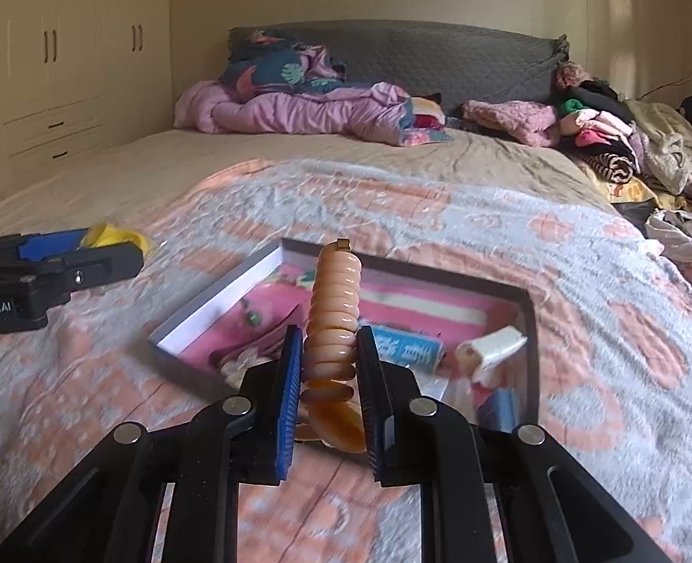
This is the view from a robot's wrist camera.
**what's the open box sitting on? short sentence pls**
The box is sitting on a patterned blanket spread over the bed.

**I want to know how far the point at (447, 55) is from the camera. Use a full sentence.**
The scene depth at the point at (447, 55) is 65.5 in.

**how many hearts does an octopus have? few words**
Three hearts

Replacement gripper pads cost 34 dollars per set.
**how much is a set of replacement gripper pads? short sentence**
A set of replacement gripper pads costs 34 dollars.

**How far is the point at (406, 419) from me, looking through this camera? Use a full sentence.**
The distance from the camera to the point at (406, 419) comes out to 2.9 in.

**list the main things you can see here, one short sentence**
There's a bed with a patterned blanket, a bunched-up quilt, a pile of clothes, an open box of odds and ends, cupboards, and gripper jaws with a ridged orange-pink object.

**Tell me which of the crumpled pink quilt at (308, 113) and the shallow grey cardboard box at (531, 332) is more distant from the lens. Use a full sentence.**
Between the crumpled pink quilt at (308, 113) and the shallow grey cardboard box at (531, 332), the object deeper in the scene is the crumpled pink quilt.

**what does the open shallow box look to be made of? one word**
Cardboard

